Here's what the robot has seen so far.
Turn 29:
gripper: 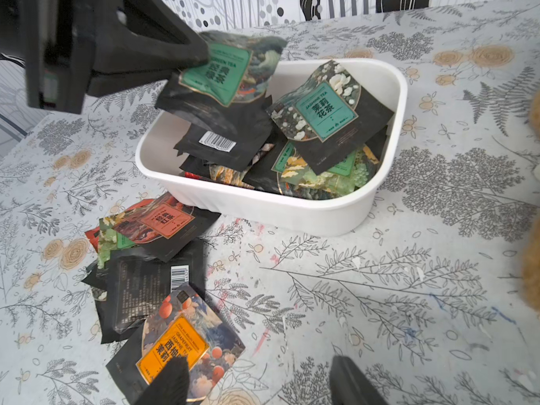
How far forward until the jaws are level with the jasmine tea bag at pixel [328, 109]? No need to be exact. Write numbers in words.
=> Nineteen centimetres.
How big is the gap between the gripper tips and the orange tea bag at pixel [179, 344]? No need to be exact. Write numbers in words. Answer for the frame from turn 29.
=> Fourteen centimetres.
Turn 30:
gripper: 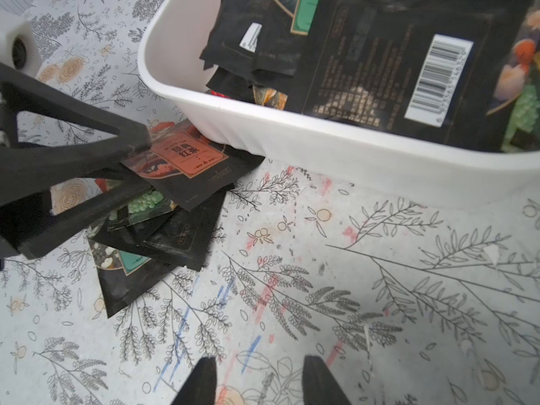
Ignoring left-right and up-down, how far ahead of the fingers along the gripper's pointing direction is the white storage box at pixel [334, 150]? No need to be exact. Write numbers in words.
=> Six centimetres.
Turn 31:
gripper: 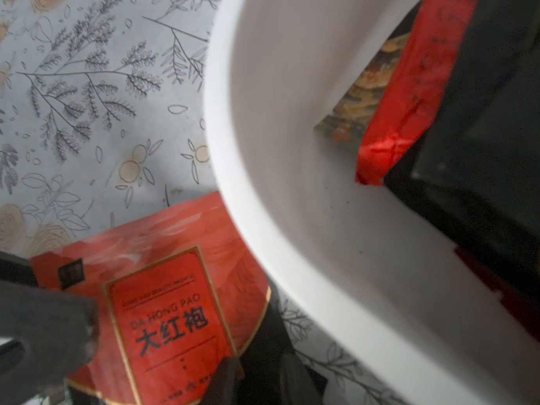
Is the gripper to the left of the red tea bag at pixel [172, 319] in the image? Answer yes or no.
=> No.
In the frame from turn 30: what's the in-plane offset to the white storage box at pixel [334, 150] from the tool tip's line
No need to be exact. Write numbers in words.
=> Three centimetres right, six centimetres up.
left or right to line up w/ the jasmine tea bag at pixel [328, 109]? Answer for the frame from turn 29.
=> Right.
